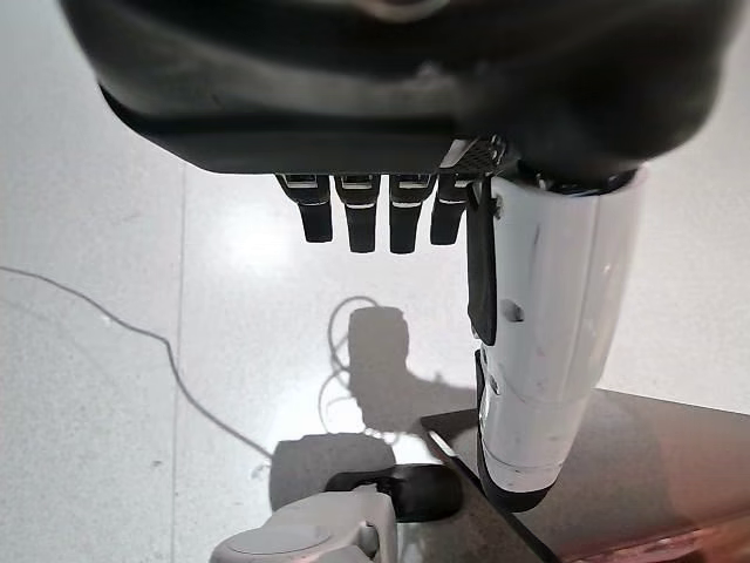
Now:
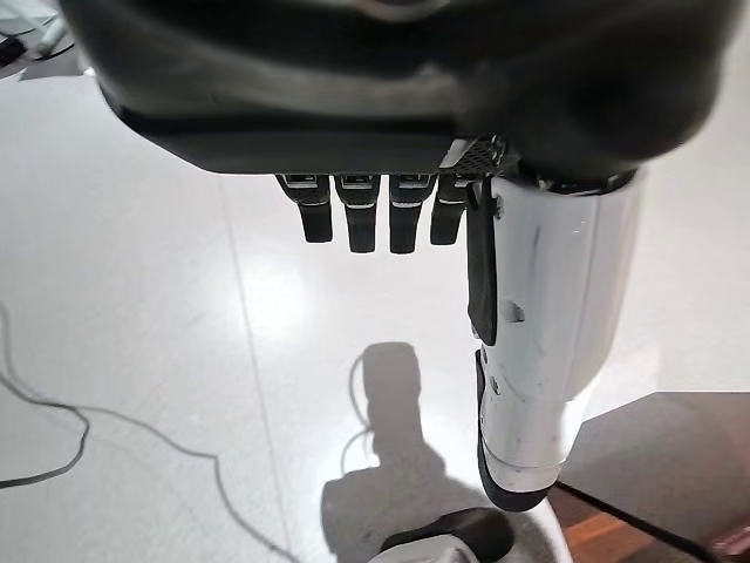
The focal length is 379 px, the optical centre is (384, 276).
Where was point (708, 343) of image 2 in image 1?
[667, 350]
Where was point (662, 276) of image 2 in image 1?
[638, 270]
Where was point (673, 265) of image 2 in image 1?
[652, 262]
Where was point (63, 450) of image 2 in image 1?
out of view
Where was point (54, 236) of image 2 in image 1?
out of view
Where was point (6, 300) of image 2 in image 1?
out of view
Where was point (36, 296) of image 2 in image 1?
out of view
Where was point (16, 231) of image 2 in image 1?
out of view
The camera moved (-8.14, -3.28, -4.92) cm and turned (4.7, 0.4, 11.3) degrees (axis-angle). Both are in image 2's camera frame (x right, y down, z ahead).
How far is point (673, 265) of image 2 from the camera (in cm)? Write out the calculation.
Match in image 1: (652, 262)
Lens distortion: small
With the camera's turn undone = (652, 262) rotated by (-4.7, -0.4, -11.3) degrees = (642, 241)
Shift in x = 642 - 673 = -31 px
Pixels from centre = 642 - 384 = 258 px
Depth = (focal length × move right - pixels from centre × move ahead) / shift = (379 × (-8.14) - 258 × (-4.92)) / (-31) = (-3085.06 - (-1269.36)) / (-31) = -1815.7 / (-31) = 58.6 cm
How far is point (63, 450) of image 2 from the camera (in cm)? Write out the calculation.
Match in image 1: out of view, so can't triangulate
Estimated depth ≈ 52.7 cm
